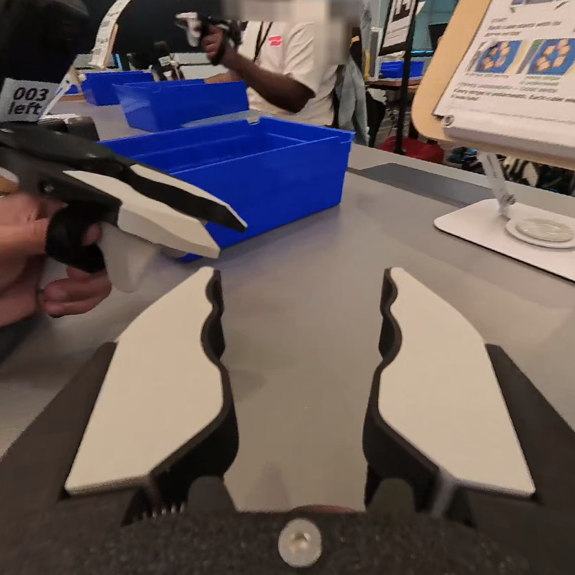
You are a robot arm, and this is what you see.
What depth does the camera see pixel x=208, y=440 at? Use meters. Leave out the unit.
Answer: 0.067
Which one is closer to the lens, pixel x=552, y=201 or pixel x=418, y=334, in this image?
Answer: pixel x=418, y=334
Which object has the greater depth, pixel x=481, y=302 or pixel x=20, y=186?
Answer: pixel x=481, y=302
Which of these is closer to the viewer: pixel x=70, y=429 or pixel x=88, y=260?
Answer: pixel x=70, y=429
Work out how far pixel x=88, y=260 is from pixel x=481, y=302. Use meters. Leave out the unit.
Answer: 0.323
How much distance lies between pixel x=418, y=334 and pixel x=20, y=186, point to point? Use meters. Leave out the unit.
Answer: 0.217
